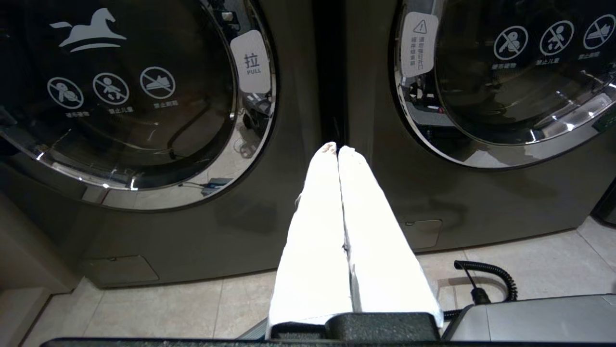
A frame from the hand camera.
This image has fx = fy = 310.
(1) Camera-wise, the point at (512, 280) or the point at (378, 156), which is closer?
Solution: the point at (378, 156)
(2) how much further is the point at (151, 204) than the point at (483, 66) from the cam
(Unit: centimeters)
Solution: 11.4 centimetres
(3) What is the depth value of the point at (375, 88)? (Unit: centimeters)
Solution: 54.6 centimetres
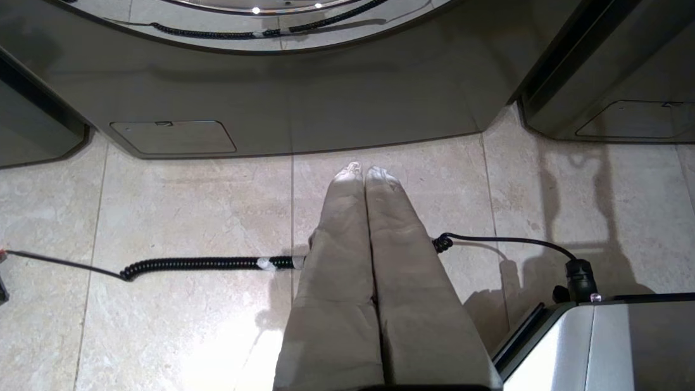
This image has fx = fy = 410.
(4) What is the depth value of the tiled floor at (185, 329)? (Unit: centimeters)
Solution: 63.4 centimetres
